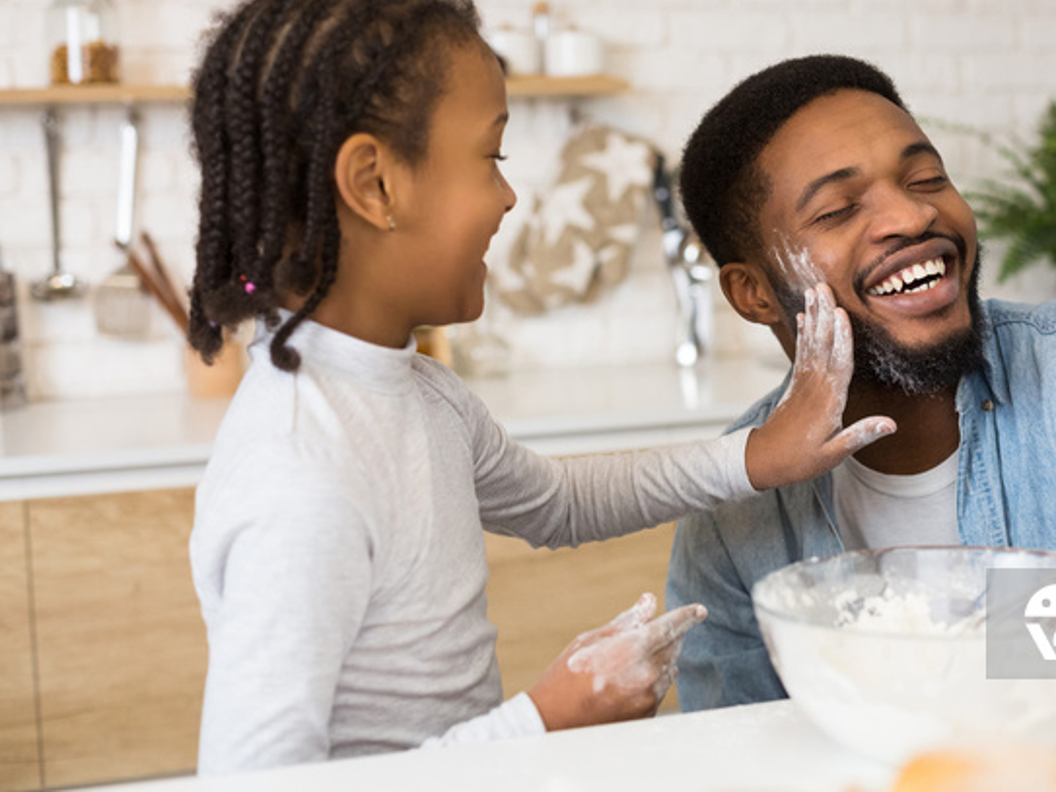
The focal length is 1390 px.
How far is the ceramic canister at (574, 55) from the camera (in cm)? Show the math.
Endpoints: (545, 52), (603, 52)
True size ≈ 11.3 cm
Size in pixels = 603 − 545 = 58 px
Depth = focal length × true size / size in pixels = 1390 × 11.3 / 58 = 270.8 cm
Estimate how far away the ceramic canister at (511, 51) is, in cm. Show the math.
Endpoints: (487, 42), (537, 42)
True size ≈ 9.5 cm
Size in pixels = 537 − 487 = 50 px
Depth = focal length × true size / size in pixels = 1390 × 9.5 / 50 = 264.1 cm
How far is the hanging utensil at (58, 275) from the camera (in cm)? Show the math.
Endpoints: (54, 106), (54, 301)
True size ≈ 35.8 cm
Size in pixels = 301 − 106 = 195 px
Depth = focal length × true size / size in pixels = 1390 × 35.8 / 195 = 255.2 cm
